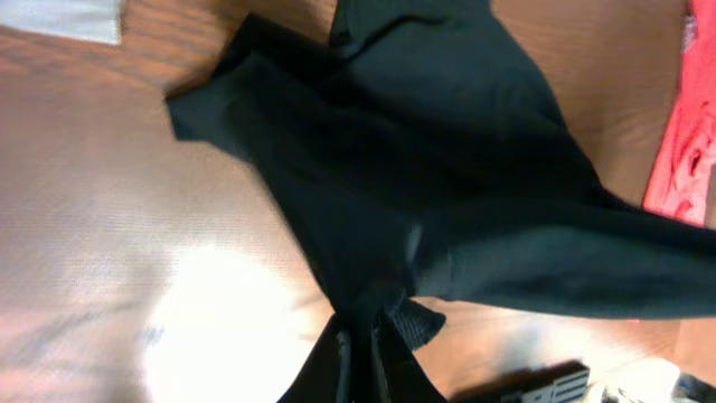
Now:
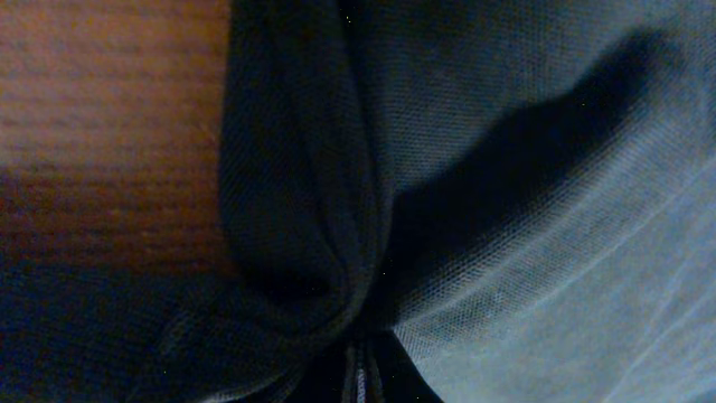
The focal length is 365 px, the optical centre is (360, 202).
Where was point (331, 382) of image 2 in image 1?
on the gripper
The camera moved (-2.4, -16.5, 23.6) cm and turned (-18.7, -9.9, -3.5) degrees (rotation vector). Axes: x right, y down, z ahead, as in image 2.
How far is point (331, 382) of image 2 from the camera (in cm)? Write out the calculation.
In image 1: it moves with the camera, so can't triangulate
Depth by eye: about 6.2 cm
